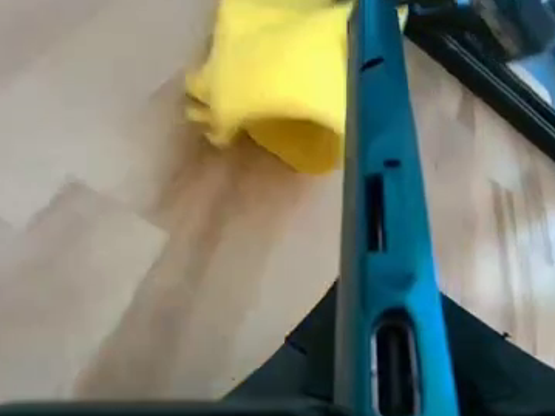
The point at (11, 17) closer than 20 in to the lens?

Yes.

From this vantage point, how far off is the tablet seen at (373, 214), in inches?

2.9 in.

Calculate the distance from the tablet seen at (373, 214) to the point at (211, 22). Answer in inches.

10.7 in.

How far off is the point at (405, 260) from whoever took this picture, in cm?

6.6 cm.

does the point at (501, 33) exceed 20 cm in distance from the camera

Yes.

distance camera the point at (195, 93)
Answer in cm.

26.4 cm.

